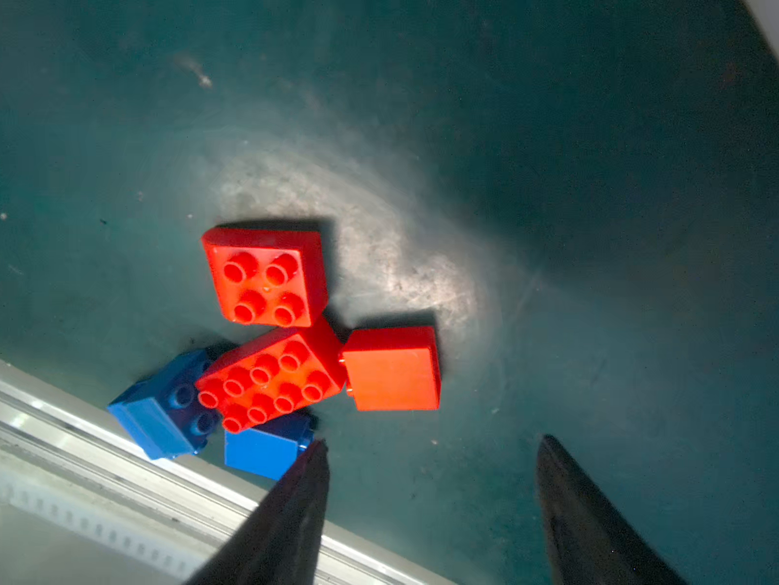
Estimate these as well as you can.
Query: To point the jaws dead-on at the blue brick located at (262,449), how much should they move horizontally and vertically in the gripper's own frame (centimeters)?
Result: left 8.3 centimeters and down 6.0 centimeters
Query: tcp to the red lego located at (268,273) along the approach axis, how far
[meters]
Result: 0.046 meters
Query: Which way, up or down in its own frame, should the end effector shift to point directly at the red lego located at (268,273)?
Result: up
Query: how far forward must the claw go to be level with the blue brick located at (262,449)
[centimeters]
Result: 5.3 centimeters
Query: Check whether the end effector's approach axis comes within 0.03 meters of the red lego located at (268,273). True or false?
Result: false
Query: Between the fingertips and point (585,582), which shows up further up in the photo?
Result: the fingertips
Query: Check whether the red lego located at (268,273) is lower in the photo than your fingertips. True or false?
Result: false
